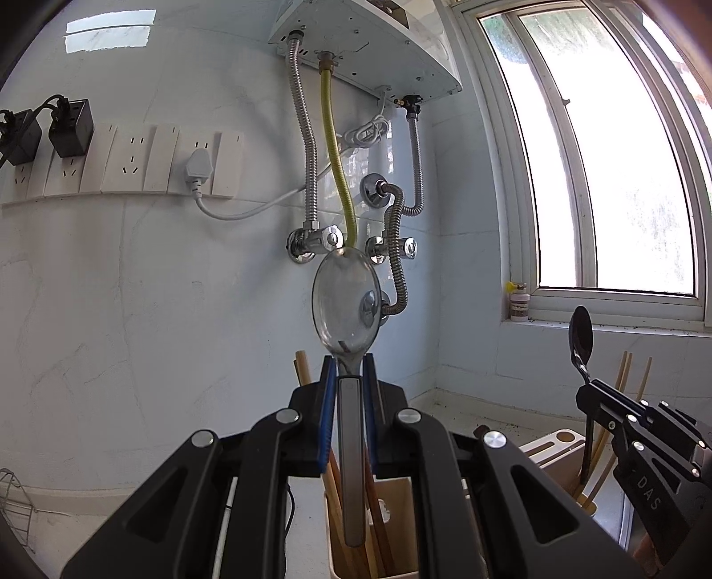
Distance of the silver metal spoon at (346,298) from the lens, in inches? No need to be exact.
5in
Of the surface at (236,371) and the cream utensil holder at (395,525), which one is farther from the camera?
the surface at (236,371)
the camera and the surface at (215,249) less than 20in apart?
yes
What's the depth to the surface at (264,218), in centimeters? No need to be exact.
33cm
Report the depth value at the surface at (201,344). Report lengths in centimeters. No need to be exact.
29cm
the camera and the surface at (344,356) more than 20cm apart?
no
